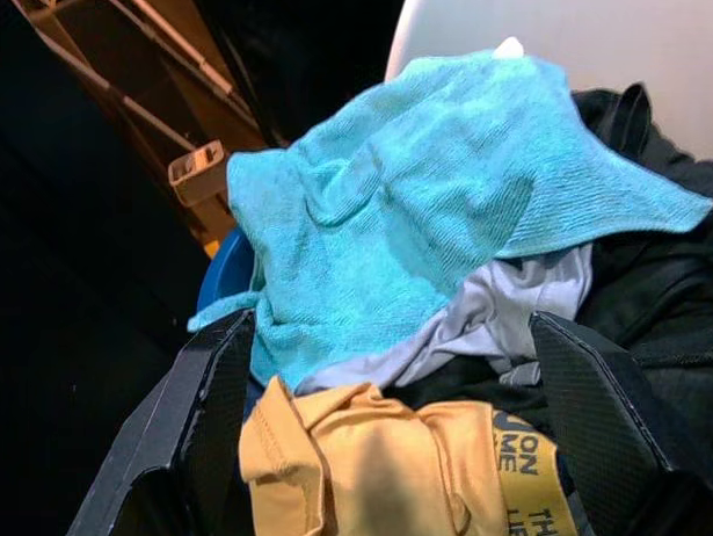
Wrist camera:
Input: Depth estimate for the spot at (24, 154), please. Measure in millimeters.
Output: 425 millimeters
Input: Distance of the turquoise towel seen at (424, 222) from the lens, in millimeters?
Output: 280 millimeters
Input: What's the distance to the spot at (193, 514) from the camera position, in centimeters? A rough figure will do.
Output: 7 centimeters
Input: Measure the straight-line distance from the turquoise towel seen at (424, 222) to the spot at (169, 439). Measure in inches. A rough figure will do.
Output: 9 inches
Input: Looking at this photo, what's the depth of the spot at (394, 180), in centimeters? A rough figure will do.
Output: 30 centimeters
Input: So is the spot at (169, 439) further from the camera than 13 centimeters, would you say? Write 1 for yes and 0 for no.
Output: 0
